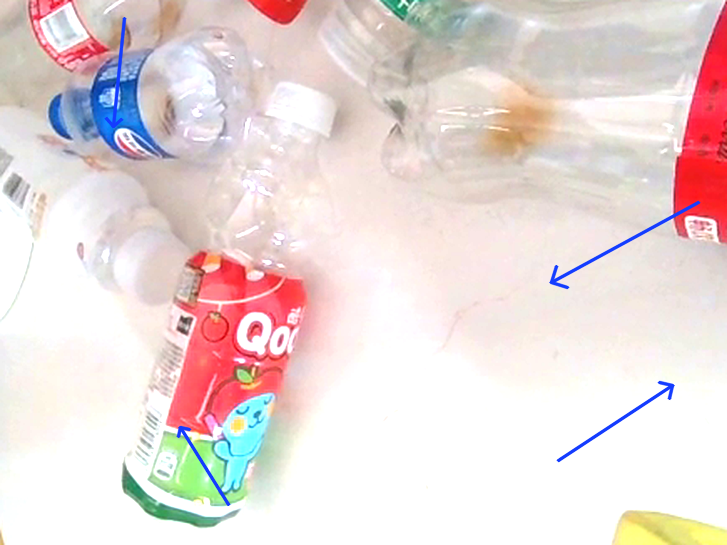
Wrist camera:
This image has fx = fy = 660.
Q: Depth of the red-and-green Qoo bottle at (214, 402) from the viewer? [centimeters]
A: 28.2 cm
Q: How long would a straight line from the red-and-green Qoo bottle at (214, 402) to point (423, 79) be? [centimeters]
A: 15.8 cm
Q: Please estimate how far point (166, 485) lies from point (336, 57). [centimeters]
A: 19.8 cm
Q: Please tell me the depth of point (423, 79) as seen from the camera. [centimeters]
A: 23.1 cm
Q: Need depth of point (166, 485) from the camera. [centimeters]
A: 28.2 cm
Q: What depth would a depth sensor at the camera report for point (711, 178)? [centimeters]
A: 17.3 cm
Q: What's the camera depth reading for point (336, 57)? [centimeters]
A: 26.9 cm
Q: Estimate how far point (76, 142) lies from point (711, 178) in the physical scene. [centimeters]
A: 33.3 cm
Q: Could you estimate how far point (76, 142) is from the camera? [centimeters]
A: 37.8 cm
